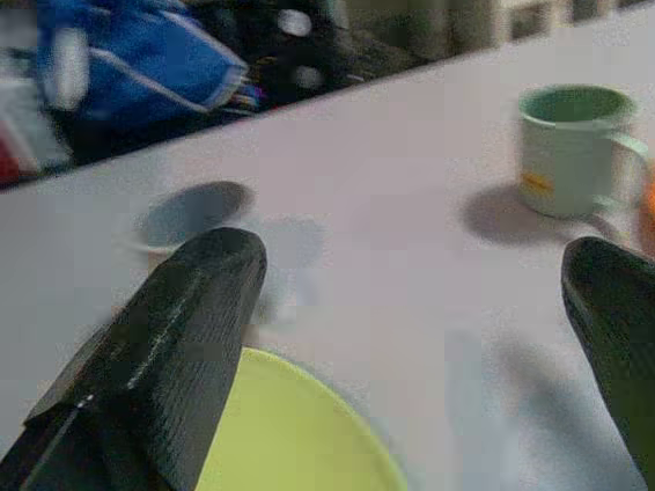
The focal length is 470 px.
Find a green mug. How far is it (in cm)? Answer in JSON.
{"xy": [574, 125], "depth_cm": 31.0}
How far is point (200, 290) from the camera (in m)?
0.070
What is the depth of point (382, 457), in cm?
20.9
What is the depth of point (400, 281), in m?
0.325
